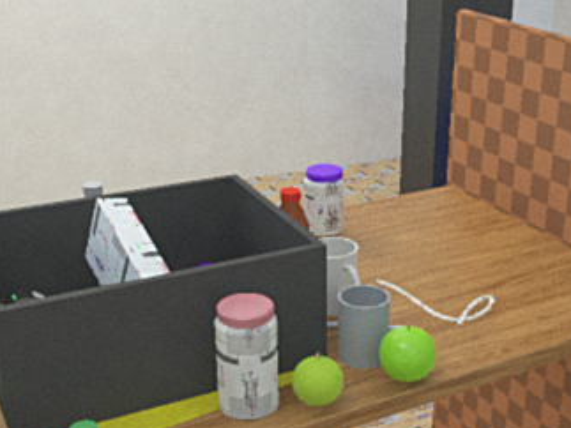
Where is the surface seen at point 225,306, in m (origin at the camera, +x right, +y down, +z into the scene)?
(-0.069, 0.107, 1.073)

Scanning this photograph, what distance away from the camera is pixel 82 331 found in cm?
105.6

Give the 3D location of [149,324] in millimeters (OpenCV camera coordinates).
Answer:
(-158, 129, 1090)

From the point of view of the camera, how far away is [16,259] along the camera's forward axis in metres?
1.301

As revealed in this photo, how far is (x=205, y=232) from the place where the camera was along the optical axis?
4.627 feet

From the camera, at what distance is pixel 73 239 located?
52.20 inches

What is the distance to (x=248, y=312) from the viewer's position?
105.9cm

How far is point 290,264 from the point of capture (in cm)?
114.5

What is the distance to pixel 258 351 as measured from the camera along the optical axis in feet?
3.484

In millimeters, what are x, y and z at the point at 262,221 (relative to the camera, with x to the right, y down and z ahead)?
(-32, 12, 1315)

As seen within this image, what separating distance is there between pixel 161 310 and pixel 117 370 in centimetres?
8.7

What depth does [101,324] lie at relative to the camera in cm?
106.4

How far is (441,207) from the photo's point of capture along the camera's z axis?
1739 mm
